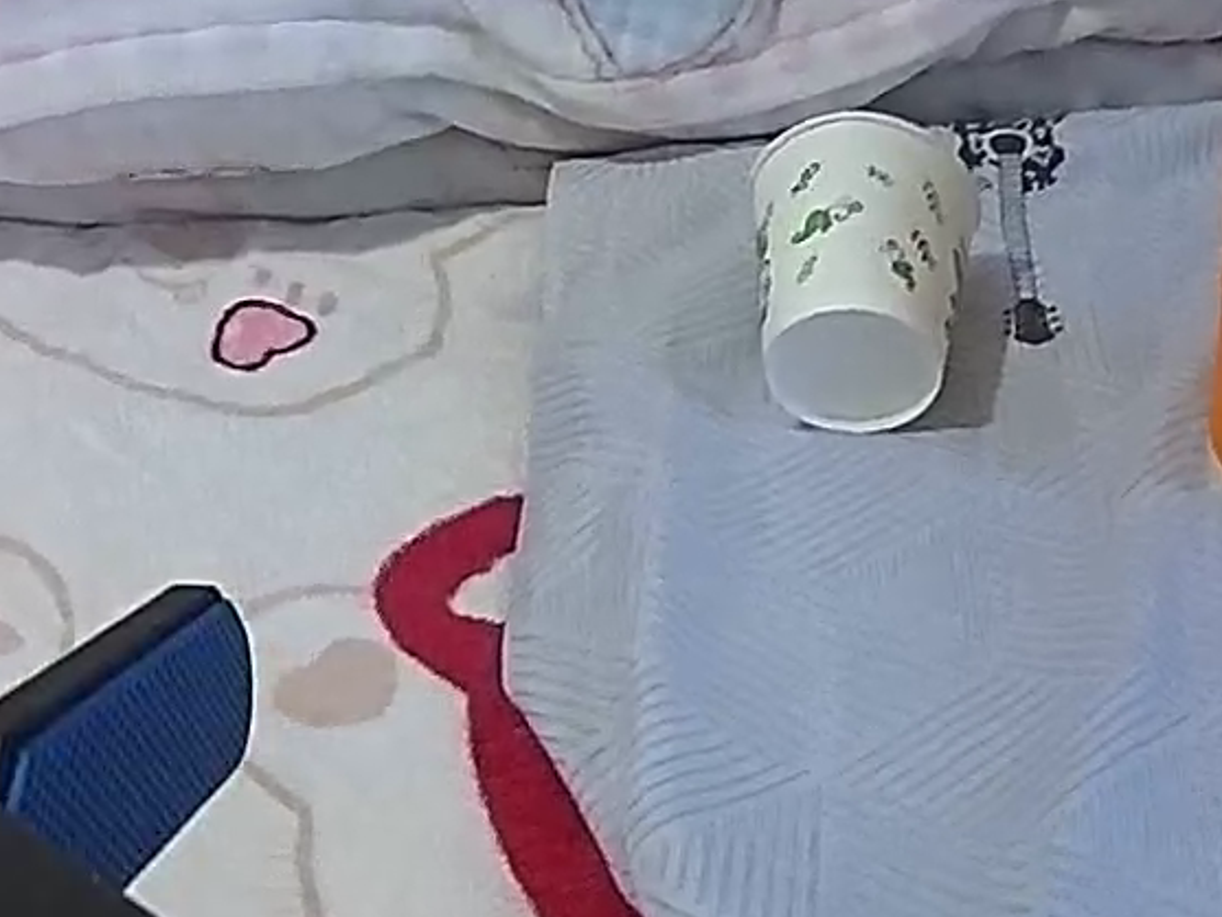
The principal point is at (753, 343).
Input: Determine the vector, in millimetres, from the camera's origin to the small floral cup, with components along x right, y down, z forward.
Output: 32, 14, 472
